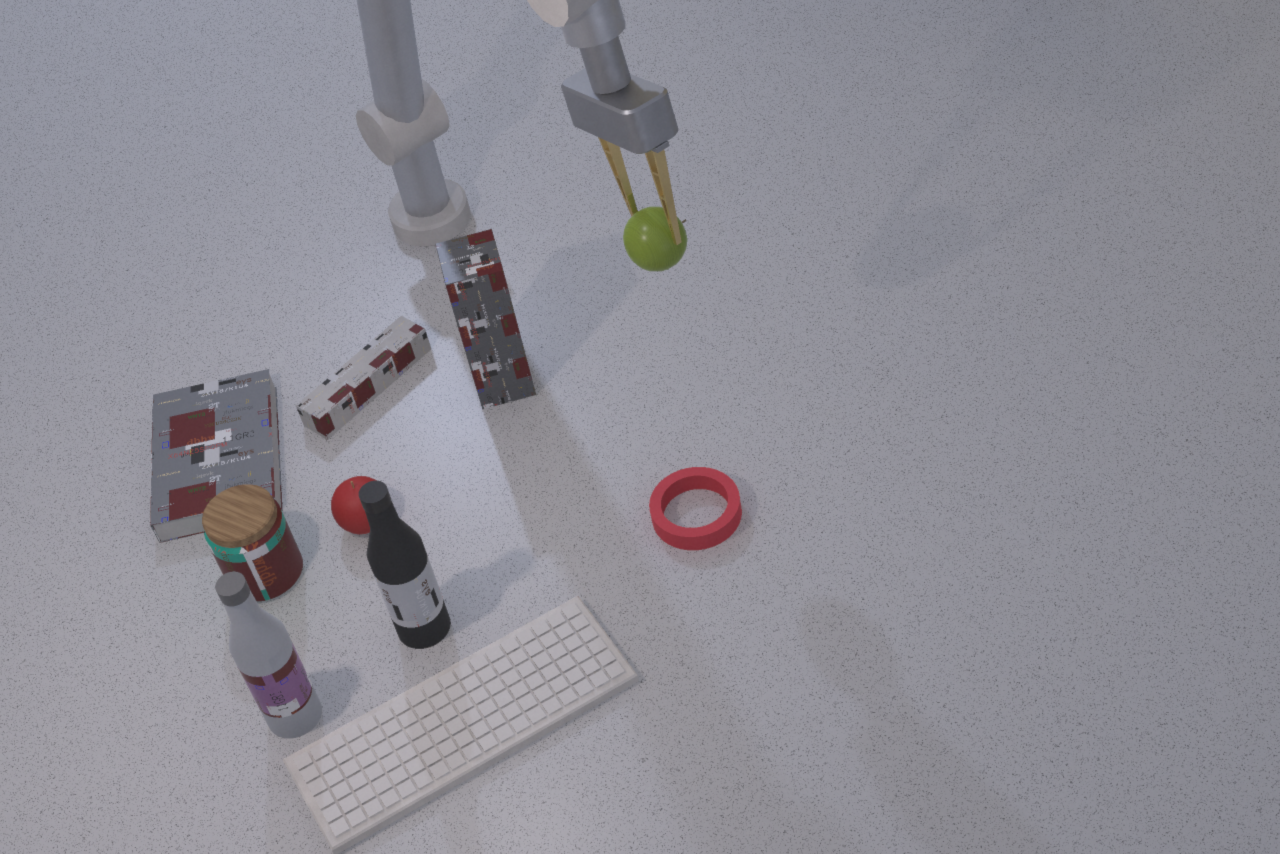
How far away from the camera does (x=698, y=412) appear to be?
220.4cm

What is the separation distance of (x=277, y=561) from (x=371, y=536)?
0.20 meters

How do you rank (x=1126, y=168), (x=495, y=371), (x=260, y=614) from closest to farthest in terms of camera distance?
(x=260, y=614)
(x=495, y=371)
(x=1126, y=168)

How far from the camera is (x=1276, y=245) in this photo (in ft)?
7.40

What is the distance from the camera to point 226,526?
203.4cm

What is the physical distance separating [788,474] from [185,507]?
0.70m

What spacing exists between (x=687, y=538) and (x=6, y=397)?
947mm

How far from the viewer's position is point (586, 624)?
2.00 m

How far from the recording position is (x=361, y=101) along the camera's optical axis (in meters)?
2.71

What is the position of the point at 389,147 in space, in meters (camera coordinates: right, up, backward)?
(-0.316, 0.353, -2.347)

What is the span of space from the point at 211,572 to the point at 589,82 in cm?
72.2

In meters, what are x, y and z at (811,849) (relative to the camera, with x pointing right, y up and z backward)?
(0.166, -0.408, -1.796)

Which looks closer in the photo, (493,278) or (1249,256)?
(493,278)

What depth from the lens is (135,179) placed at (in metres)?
2.66

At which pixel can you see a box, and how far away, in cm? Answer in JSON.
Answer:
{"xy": [363, 377], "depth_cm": 226.9}

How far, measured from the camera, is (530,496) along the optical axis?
215.2cm

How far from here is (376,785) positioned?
1.90m

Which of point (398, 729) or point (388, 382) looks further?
point (388, 382)

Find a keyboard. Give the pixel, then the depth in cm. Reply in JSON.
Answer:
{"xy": [457, 723], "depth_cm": 193.2}
